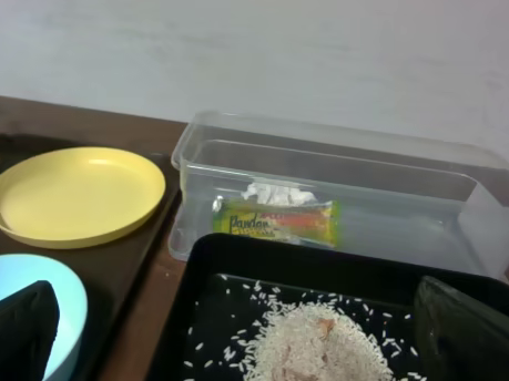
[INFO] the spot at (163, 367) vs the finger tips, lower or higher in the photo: Lower.
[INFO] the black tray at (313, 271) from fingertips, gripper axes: Right: 0.072 m, down: 0.127 m, forward: 0.175 m.
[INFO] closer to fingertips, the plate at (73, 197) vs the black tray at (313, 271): The black tray.
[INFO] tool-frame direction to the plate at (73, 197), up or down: Down.
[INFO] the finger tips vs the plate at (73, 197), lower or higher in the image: Lower.
